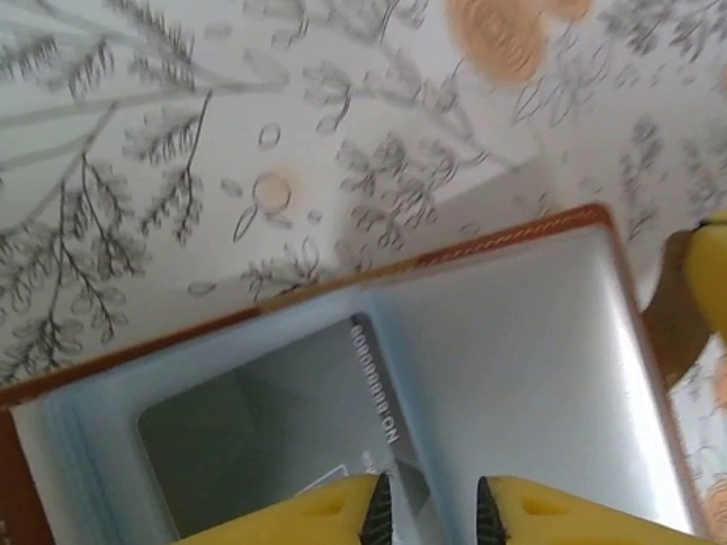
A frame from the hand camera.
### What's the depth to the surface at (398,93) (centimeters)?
The camera is 16.8 centimeters from the surface at (398,93).

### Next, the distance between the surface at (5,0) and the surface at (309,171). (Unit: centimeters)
Estimated: 6.8 centimeters.

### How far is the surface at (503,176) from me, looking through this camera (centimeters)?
Roughly 18.3 centimeters.

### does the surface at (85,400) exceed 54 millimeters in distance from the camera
Yes.

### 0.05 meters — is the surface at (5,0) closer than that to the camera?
No.

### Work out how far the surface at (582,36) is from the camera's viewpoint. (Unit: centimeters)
Its depth is about 21.0 centimeters.

